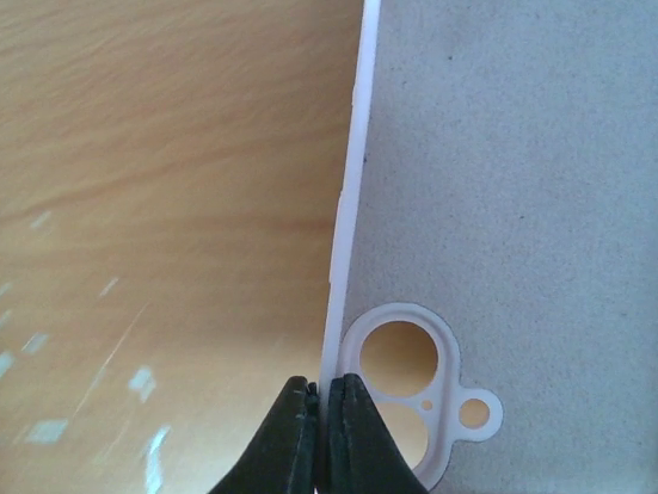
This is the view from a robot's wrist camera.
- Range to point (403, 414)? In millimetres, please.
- Roughly 102 millimetres from the viewpoint.
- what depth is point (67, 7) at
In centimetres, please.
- About 13.1 centimetres.
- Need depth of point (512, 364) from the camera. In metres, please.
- Somewhere near 0.097 metres.
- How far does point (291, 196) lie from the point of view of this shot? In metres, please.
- Close to 0.128 metres.
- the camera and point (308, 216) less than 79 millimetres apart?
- No
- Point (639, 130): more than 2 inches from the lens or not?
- Yes
